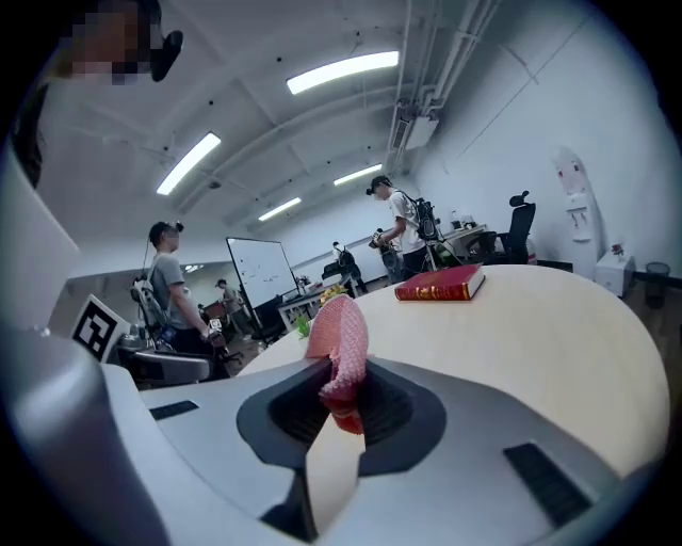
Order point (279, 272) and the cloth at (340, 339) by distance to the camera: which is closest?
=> the cloth at (340, 339)
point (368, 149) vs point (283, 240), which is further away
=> point (283, 240)
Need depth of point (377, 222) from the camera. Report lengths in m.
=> ~4.83m
